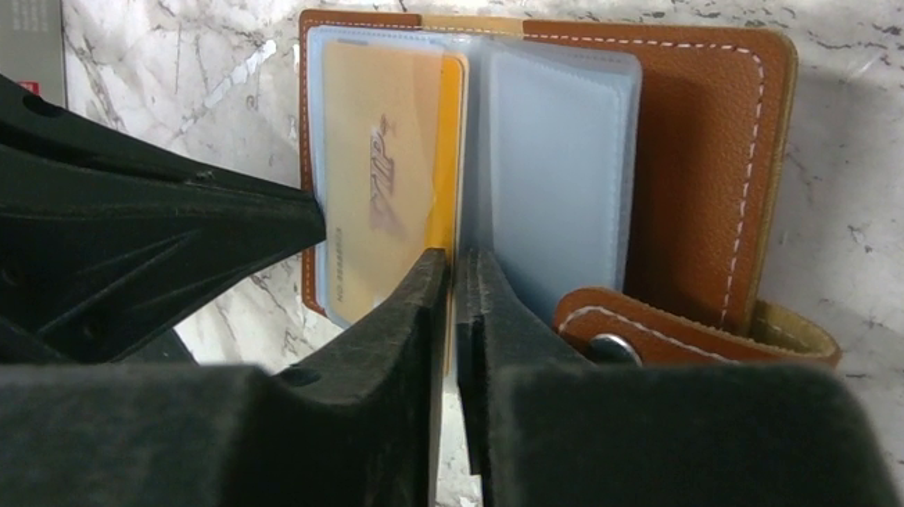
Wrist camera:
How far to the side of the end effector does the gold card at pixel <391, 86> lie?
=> 0.016 m left
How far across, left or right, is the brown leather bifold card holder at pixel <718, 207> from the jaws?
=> 0.047 m right
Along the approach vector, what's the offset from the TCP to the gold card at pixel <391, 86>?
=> 0.037 m
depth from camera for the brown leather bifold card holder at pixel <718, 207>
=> 0.104 m
